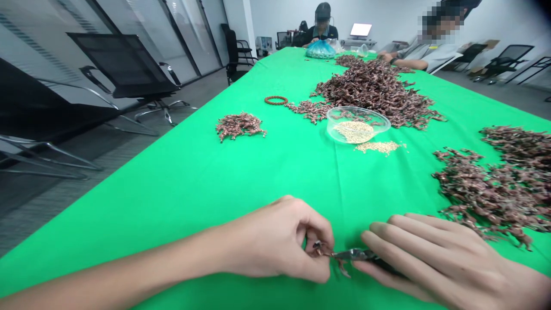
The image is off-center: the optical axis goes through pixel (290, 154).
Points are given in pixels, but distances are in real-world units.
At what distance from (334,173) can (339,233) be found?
4.71 inches

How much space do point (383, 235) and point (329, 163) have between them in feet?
0.558

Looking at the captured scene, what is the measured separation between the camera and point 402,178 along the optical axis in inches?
10.07

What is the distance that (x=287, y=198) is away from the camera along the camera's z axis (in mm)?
167

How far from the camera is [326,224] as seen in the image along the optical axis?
0.499 ft

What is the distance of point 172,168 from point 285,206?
23.6 cm

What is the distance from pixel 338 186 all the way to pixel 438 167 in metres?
0.239

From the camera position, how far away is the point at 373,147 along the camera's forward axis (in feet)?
1.064

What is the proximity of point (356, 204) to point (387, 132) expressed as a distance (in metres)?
0.300

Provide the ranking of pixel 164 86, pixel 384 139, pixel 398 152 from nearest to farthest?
pixel 398 152
pixel 384 139
pixel 164 86

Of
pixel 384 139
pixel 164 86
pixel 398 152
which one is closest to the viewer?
pixel 398 152

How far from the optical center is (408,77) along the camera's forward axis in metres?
0.815

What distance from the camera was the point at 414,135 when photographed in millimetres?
369

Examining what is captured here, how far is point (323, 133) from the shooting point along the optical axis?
13.94 inches

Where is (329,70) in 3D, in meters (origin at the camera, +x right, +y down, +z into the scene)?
(0.249, -0.713, 0.875)

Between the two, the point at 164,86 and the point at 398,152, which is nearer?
the point at 398,152

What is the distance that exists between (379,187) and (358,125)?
0.209 metres

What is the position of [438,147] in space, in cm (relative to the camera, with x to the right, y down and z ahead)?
(36.3, -2.1, 33.3)

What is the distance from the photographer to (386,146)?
0.328 m

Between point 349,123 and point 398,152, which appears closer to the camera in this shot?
point 398,152

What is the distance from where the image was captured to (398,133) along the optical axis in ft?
1.234

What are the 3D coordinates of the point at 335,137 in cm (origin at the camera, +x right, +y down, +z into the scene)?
(11.3, -5.5, 34.2)
